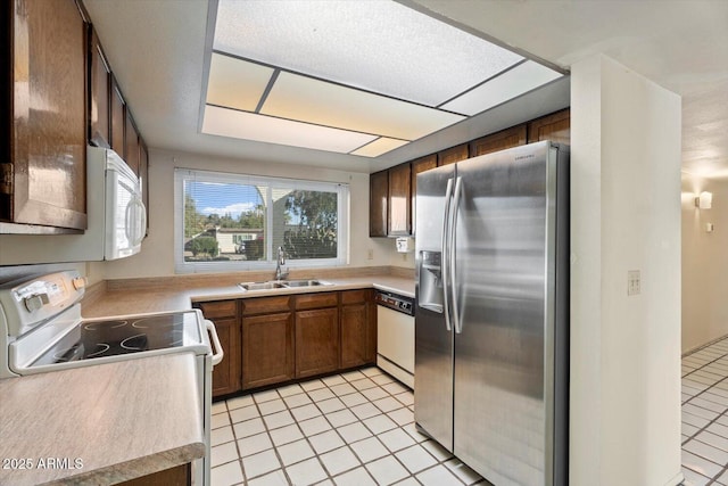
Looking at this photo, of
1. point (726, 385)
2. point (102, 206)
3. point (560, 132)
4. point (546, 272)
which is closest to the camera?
point (102, 206)

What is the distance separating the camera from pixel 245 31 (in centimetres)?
128

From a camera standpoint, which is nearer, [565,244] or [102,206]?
[102,206]

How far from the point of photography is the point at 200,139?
272 centimetres

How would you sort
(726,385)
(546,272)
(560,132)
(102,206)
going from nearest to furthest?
(102,206)
(546,272)
(560,132)
(726,385)

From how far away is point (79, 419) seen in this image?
2.75 feet

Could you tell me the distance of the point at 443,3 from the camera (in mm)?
1156

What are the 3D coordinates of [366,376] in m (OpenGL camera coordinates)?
(0.03, -1.26, -3.25)

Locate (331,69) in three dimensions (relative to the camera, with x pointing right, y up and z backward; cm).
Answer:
(-15, 80, -158)

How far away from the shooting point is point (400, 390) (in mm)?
2943

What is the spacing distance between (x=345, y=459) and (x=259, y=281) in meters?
1.94

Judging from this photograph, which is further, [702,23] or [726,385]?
[726,385]

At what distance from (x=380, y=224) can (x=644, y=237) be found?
8.19ft

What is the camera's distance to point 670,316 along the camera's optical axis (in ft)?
6.16

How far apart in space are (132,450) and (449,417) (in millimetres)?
1753

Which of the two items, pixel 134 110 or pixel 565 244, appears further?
pixel 134 110

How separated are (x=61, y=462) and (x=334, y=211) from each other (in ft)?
11.4

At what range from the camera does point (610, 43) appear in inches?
55.9

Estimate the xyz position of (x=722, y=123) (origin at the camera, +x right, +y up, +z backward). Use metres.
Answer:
(2.39, 0.80, -2.29)

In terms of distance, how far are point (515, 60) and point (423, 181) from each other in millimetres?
885

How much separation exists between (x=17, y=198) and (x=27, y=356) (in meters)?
0.76

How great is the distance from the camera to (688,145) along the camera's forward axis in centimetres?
280

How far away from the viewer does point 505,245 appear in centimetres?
169
